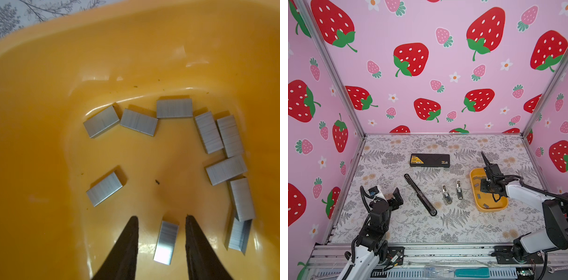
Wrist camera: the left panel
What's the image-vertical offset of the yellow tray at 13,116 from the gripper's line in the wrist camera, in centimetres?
5.9 up
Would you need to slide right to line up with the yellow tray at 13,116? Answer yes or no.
No
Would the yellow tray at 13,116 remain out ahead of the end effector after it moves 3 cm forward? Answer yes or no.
No
